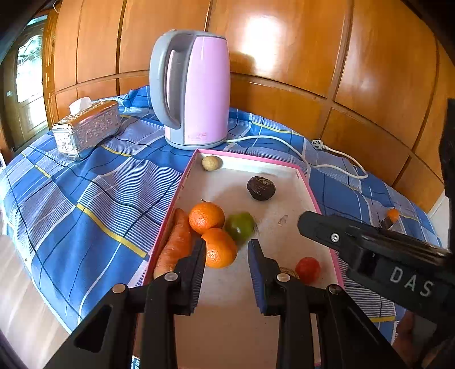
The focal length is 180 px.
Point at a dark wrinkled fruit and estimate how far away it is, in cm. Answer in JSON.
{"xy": [261, 187], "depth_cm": 24.3}
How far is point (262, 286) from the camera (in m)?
0.074
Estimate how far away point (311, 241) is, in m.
0.209
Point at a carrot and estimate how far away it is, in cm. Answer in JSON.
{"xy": [177, 247], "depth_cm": 15.3}
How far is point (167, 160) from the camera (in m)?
0.305
